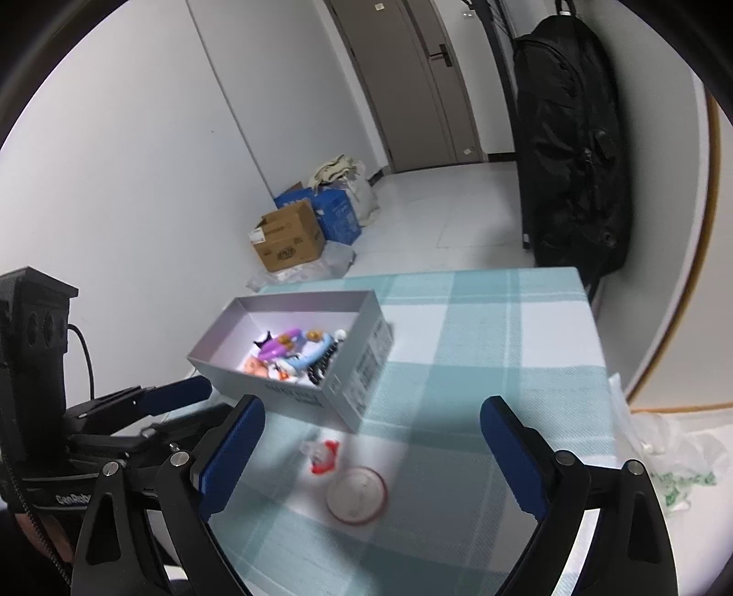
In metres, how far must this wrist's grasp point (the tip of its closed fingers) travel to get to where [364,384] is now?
0.080

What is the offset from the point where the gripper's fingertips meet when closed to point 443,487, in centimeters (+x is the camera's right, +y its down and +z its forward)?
(4.2, 6.7, 1.9)

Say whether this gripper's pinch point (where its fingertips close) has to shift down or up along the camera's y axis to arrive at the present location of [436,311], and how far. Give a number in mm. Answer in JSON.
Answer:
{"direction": "up", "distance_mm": 44}

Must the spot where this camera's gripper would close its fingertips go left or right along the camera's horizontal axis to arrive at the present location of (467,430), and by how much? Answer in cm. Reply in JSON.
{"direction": "right", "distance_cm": 6.2}

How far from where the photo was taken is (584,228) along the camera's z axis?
29.4 cm

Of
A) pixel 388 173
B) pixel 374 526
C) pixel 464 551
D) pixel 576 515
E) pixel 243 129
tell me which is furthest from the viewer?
pixel 388 173

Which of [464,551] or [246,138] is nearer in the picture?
[464,551]

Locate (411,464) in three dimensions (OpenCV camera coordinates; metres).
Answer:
(0.025, 0.096, 0.167)

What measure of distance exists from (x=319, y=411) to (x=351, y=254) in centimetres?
112.1

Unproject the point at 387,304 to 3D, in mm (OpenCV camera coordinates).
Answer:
(15, -15, 304)

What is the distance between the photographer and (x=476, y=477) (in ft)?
0.474

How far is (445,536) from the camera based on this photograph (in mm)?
123

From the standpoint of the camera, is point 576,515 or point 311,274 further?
point 311,274

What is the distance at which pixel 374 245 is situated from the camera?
53.41 inches

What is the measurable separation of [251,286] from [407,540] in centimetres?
121.0

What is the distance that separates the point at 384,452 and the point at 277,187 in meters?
1.433

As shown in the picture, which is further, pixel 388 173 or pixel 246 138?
pixel 388 173

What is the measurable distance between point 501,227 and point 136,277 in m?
1.486

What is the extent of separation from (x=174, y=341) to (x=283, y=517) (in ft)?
3.226

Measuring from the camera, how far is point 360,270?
1.216m

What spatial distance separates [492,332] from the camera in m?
0.226

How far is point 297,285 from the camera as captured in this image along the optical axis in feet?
1.325

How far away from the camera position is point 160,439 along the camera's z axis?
0.087m

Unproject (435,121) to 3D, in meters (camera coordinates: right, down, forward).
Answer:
(0.510, -1.610, 1.866)

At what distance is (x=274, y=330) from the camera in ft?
1.032

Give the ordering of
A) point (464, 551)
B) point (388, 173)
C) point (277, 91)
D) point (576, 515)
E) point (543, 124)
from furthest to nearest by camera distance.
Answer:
point (388, 173), point (277, 91), point (543, 124), point (464, 551), point (576, 515)

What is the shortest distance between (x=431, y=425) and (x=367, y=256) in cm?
117.1
